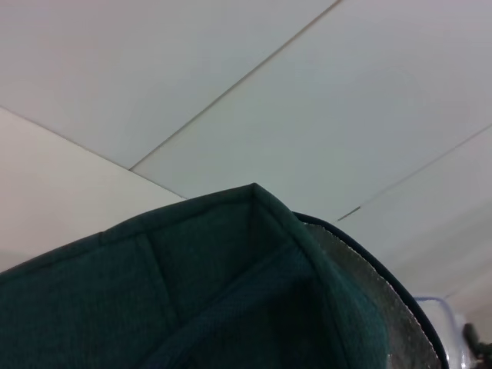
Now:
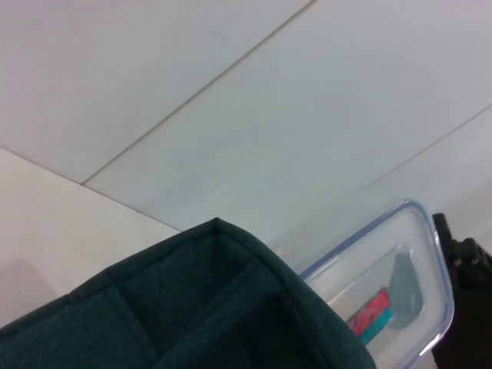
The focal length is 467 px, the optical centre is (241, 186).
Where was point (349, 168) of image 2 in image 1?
[390, 156]
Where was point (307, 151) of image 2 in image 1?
[346, 138]
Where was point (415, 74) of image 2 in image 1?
[457, 60]
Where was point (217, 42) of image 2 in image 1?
[256, 33]
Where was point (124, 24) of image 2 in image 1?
[167, 18]
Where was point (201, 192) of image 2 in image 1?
[241, 179]
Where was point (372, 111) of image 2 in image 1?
[413, 98]
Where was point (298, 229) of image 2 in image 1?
[338, 217]
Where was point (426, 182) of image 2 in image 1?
[472, 171]
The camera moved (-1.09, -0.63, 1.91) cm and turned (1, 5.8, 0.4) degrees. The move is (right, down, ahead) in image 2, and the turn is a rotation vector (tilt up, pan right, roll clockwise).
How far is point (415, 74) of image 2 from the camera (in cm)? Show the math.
Match in image 1: (457, 60)
Lens distortion: small
With the camera's turn undone = (457, 60) rotated by (-1, -5.8, -0.4) degrees = (400, 72)
Disparity in x = 400 − 415 = -15 px
Pixels from centre = 400 − 241 = 159 px
Depth = (focal length × move right − pixels from centre × move ahead) ÷ disparity = (467 × (-1.09) − 159 × 1.91) ÷ (-15) = (-509.03 − 303.69) ÷ (-15) = -812.72 ÷ (-15) = 54.2 cm
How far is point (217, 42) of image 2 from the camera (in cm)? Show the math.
Match in image 1: (256, 33)
Lens distortion: small
With the camera's turn undone = (256, 33) rotated by (-1, -5.8, -0.4) degrees = (208, 42)
Disparity in x = 208 − 217 = -9 px, too small to triangulate
Estimated depth ≈ 42.4 cm
